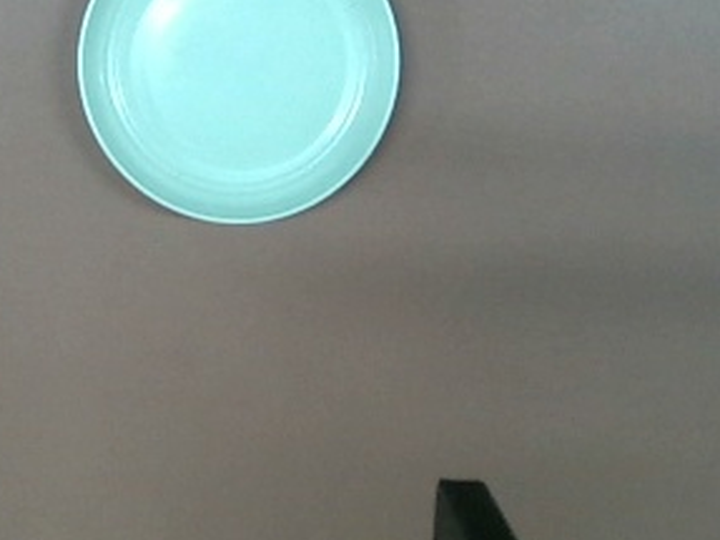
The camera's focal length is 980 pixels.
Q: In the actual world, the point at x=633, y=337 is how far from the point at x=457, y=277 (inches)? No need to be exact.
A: 5
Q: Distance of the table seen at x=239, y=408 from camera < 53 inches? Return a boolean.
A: True
